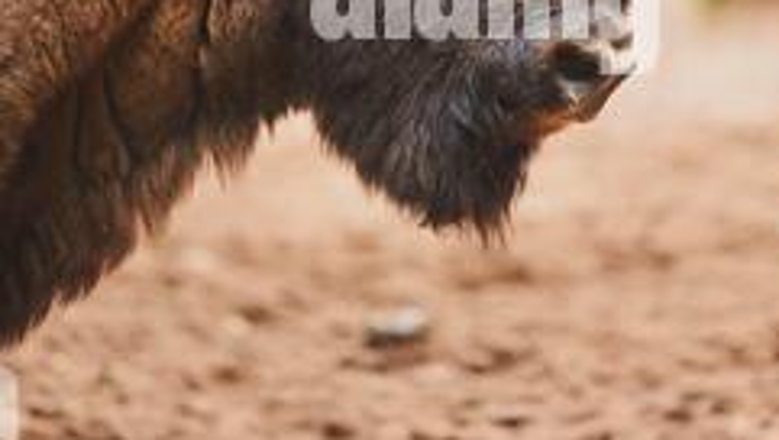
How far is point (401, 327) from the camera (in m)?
14.68
